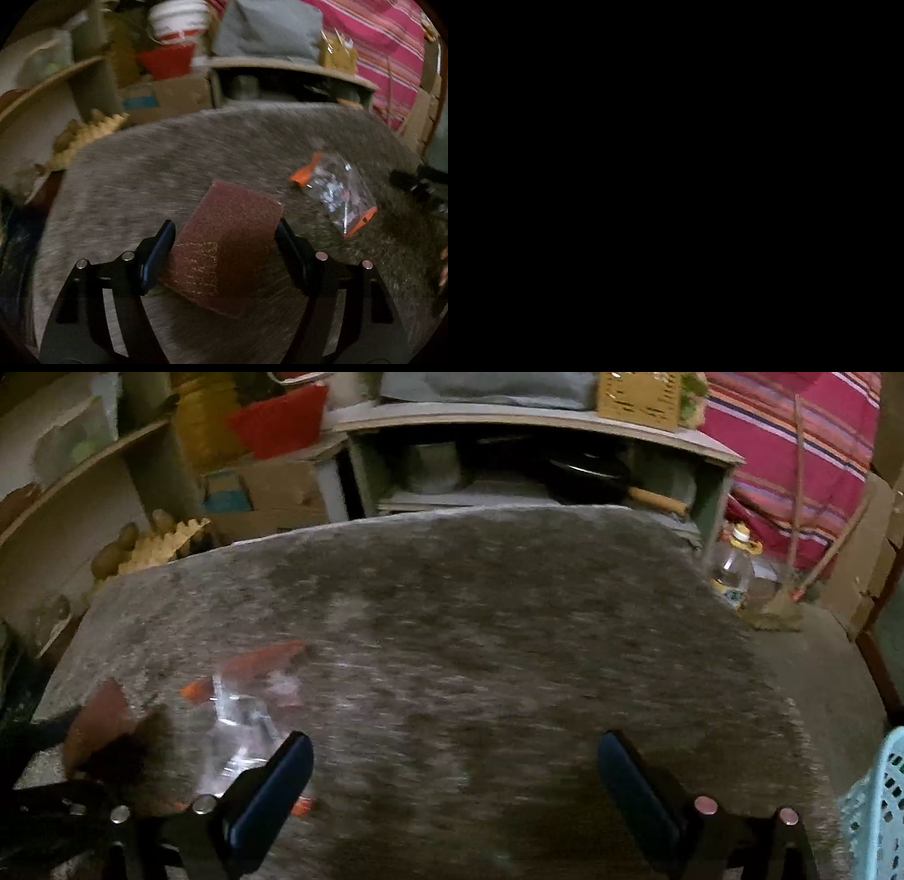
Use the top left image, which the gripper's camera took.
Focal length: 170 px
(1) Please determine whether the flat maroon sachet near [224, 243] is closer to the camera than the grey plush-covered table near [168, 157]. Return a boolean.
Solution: True
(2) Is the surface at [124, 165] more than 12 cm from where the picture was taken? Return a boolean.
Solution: True
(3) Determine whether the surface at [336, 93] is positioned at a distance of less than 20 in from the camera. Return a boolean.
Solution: False
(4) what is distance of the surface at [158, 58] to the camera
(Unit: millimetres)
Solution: Its depth is about 475 mm.
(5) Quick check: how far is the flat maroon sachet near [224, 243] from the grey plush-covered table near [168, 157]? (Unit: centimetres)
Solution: It's about 16.1 cm.
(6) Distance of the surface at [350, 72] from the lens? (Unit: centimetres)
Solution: Approximately 48.4 cm.
